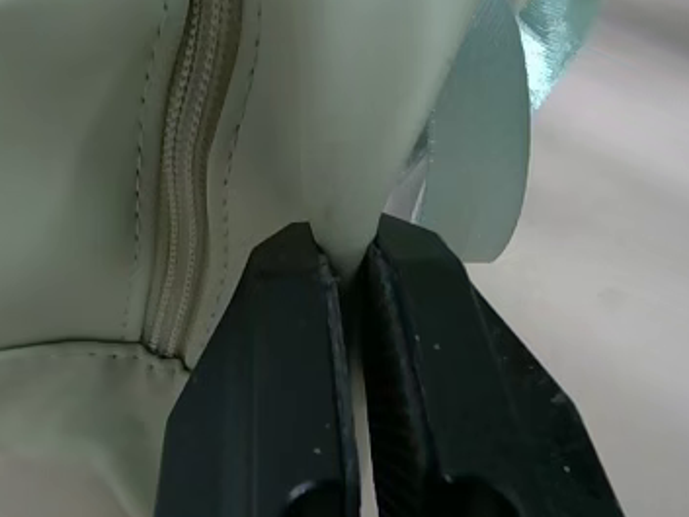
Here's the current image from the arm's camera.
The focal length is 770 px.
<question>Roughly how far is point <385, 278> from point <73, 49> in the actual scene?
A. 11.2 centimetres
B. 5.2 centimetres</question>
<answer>B.</answer>
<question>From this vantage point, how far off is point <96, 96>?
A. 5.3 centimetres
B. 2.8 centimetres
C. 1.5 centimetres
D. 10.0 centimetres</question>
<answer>D.</answer>
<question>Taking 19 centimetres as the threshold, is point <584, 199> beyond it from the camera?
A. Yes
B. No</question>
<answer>A.</answer>
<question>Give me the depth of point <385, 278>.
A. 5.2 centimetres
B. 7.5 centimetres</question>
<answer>B.</answer>
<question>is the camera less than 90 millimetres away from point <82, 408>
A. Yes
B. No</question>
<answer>B.</answer>
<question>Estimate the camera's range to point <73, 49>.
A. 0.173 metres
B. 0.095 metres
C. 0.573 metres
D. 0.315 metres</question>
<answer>B.</answer>
